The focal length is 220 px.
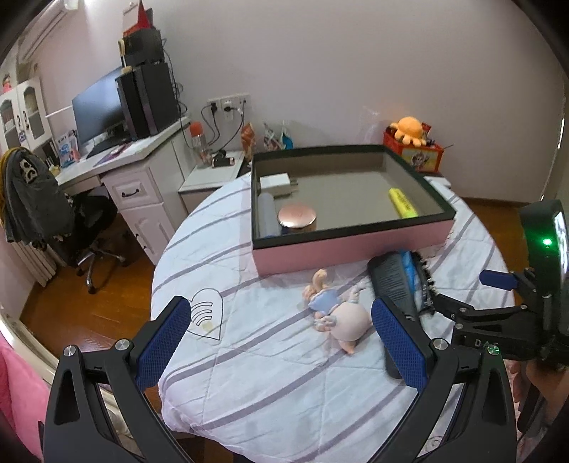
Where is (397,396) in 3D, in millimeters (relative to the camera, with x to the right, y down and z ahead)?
(109, 149, 138)

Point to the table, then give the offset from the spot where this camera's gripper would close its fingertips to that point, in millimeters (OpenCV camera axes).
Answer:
(249, 374), offset (-28, 96, 44)

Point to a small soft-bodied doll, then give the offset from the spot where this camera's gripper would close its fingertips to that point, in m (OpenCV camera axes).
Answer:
(334, 310), offset (0.052, 0.036, 0.063)

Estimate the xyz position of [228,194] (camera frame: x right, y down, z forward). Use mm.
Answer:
(-93, -73, 394)

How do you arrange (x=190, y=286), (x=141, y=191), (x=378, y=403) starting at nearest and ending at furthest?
(x=378, y=403) < (x=190, y=286) < (x=141, y=191)

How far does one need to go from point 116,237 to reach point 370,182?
73.55 inches

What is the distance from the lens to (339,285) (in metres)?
0.243

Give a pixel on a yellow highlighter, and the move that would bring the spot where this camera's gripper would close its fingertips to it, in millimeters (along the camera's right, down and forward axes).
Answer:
(402, 207), offset (195, -77, 177)

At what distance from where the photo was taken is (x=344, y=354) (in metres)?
0.182

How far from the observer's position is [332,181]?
1.298 feet

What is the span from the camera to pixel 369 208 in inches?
13.08

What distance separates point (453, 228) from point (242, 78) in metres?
1.166

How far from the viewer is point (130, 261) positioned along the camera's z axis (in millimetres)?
1259

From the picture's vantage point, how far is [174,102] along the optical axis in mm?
941

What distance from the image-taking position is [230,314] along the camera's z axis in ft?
0.731

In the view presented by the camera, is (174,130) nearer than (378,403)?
No

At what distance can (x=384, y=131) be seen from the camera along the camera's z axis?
1089 millimetres

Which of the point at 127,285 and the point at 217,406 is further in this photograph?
the point at 127,285

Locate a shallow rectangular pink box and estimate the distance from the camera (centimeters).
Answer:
(348,245), 24.2 centimeters

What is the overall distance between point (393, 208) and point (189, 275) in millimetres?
328

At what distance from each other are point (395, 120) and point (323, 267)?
48.25 inches
